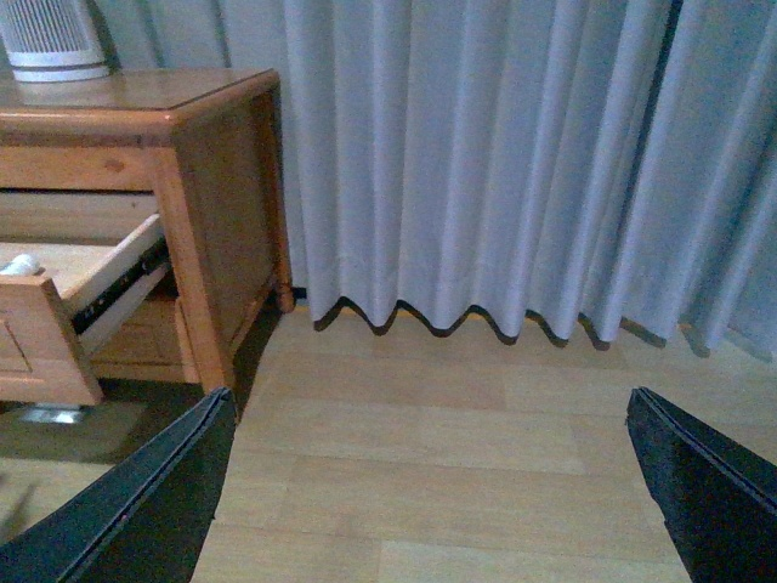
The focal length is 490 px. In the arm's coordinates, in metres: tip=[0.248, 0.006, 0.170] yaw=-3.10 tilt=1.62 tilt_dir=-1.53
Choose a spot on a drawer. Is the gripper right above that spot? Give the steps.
Drawer: pixel (61, 312)
Where the gripper would land: below the image
Gap right in the image ~ -0.291 m
Gap up in the image ~ 0.273 m
Image right, in the arm's axes = (cos(yaw), sin(yaw)) = (cos(-3.10), sin(-3.10)) = (-0.999, -0.042)
Image up, in the arm's axes = (-sin(yaw), cos(yaw)) = (0.042, -0.999)
Move = gap right * image right + gap up * image up = -0.291 * (-0.999, -0.042) + 0.273 * (0.042, -0.999) = (0.302, -0.261) m
New position = tip + move = (0.248, 0.006) + (0.302, -0.261) = (0.550, -0.255) m
Distance to move = sqrt(0.302**2 + (-0.261)**2) = 0.399 m
Lined up (within 0.02 m)? 0.399 >= 0.02, so no
